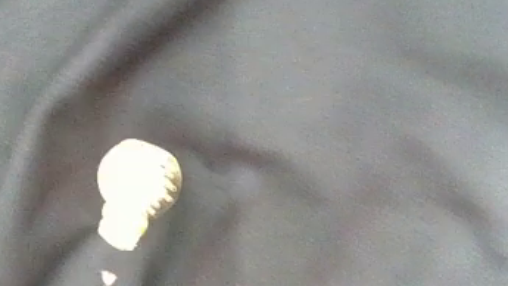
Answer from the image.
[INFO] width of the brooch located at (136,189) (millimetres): 31
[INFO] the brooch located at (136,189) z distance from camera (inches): 6.8
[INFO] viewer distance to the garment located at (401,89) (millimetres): 162
